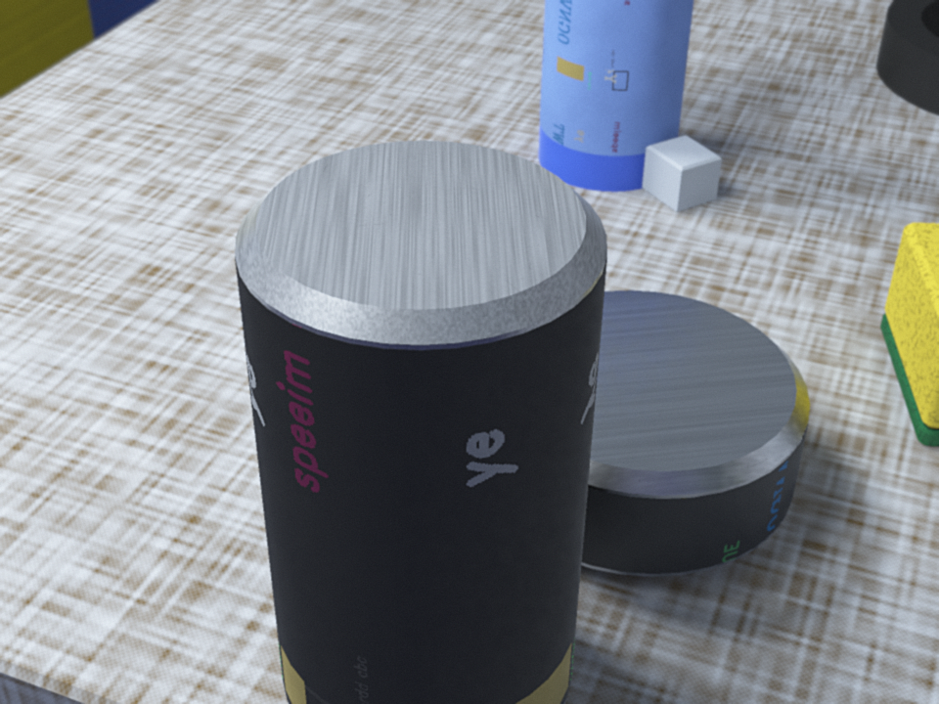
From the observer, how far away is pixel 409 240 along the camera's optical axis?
22.4 centimetres

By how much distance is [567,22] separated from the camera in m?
0.456

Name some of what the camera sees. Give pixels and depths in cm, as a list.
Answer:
- can [424,420]: 21.6 cm

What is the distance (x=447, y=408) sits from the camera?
215 millimetres

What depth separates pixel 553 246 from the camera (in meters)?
0.223

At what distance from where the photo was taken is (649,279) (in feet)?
1.440

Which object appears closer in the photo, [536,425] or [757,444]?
[536,425]

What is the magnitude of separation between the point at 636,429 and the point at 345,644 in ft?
0.329

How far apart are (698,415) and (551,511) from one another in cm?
9.4

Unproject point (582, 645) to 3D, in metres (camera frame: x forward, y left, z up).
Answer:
(0.310, -0.027, -0.070)

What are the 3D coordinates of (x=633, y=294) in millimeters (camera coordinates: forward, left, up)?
(368, -46, 16)

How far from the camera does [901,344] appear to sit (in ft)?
1.284

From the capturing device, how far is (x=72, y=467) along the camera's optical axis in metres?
0.359

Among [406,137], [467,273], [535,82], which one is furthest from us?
[535,82]

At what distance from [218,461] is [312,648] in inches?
4.39

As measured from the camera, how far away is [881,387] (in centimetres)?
39.2

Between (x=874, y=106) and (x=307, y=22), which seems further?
(x=307, y=22)

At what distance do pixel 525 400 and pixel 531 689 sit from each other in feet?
0.257
